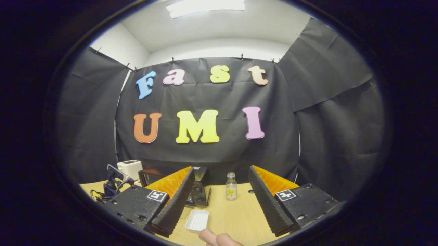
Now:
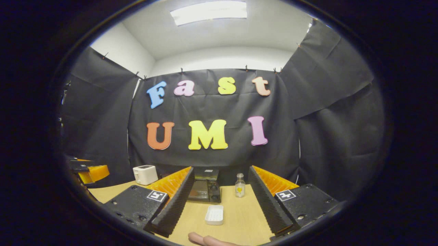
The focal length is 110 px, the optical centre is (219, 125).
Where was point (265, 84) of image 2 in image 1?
[262, 74]
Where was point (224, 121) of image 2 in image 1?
[216, 112]
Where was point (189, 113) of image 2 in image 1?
[177, 103]
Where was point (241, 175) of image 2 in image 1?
[232, 174]
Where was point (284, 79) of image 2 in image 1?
[282, 69]
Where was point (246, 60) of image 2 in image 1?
[242, 50]
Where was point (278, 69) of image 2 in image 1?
[276, 60]
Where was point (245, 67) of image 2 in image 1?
[241, 56]
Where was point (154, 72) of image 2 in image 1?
[146, 64]
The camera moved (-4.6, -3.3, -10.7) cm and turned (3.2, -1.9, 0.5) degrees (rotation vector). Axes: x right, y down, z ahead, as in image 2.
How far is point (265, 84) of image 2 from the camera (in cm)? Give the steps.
Match in image 1: (262, 74)
Lens distortion: too large to triangulate
Depth by eye ~ 108.6 cm
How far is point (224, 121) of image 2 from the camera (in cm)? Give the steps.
Match in image 1: (216, 112)
Lens distortion: small
Corrected for the turn = (216, 112) rotated by (-3.2, 1.9, -0.5) degrees = (220, 118)
Disparity in x = 220 - 224 = -4 px, too small to triangulate
Depth by eye ~ 100.3 cm
